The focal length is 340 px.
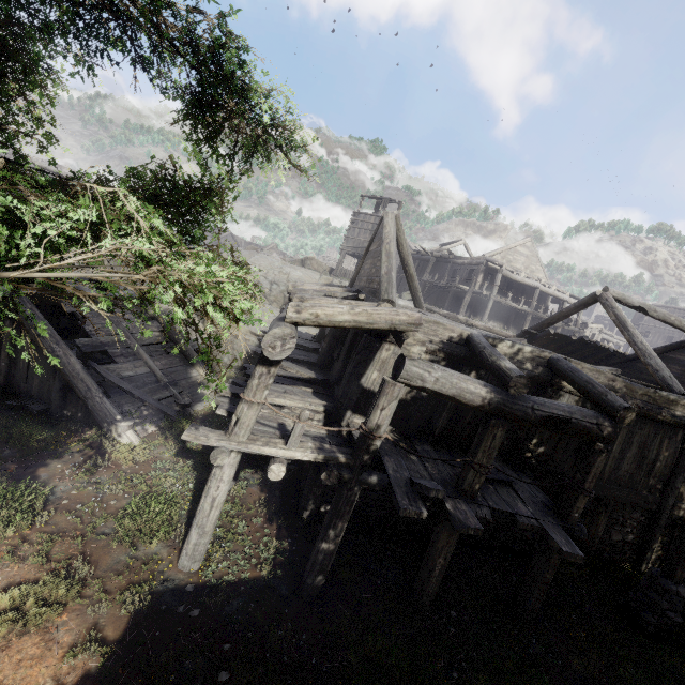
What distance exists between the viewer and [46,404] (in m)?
10.7

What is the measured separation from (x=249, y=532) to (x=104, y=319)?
9843mm

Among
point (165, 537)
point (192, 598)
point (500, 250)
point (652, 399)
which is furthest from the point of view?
point (500, 250)

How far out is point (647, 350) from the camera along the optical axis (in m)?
11.2

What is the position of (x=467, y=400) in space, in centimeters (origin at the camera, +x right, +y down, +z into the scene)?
(232, 109, 638)

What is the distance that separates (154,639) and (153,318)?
12289mm

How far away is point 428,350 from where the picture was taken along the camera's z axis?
846 cm

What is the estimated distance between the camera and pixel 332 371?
11.9 metres

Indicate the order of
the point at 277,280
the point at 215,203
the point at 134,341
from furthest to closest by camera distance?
the point at 277,280
the point at 134,341
the point at 215,203

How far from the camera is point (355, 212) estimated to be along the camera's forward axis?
110ft

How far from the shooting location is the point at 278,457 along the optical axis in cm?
619

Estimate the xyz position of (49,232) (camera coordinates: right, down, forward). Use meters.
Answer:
(-2.65, -0.99, 3.10)

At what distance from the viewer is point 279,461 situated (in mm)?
6051

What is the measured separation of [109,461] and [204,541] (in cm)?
425

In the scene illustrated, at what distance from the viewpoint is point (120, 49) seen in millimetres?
4602

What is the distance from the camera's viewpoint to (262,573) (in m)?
6.90

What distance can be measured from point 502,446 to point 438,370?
432 centimetres

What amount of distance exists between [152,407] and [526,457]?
11533 mm

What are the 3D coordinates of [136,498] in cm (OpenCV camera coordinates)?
(-458, 346, 761)

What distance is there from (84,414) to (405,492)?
393 inches

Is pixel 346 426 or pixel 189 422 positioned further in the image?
pixel 189 422

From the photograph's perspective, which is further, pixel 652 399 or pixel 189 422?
pixel 189 422

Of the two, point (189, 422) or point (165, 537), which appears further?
point (189, 422)
